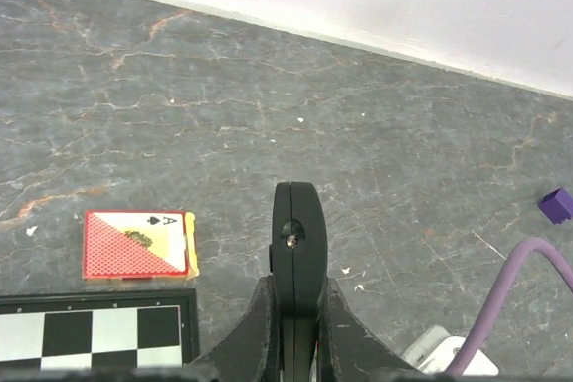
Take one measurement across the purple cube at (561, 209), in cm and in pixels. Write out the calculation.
True size ~ 4.8 cm
Edge pixels: (548, 194), (569, 218)
Size in pixels = sqrt((569 - 548)**2 + (218 - 194)**2) = 32 px
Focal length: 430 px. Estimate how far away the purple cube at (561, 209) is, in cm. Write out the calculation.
Depth = focal length * true size / size in pixels = 430 * 4.8 / 32 = 64.5 cm
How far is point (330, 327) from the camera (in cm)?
9.9
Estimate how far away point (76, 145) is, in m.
0.430
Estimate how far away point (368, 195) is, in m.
0.543
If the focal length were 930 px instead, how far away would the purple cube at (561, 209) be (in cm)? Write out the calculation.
Depth = focal length * true size / size in pixels = 930 * 4.8 / 32 = 139.5 cm
